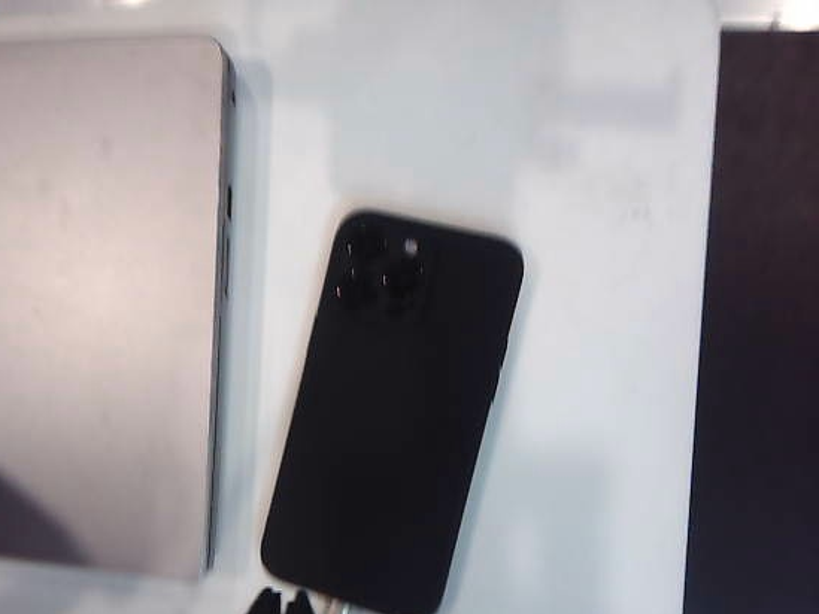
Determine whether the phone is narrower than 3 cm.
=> No
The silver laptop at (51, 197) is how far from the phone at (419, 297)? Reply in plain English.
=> Measured in 3D, the distance from the phone at (419, 297) to the silver laptop at (51, 197) is 16.8 cm.
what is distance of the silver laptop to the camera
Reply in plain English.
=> Along the camera's viewing axis, the silver laptop is 30.1 cm out.
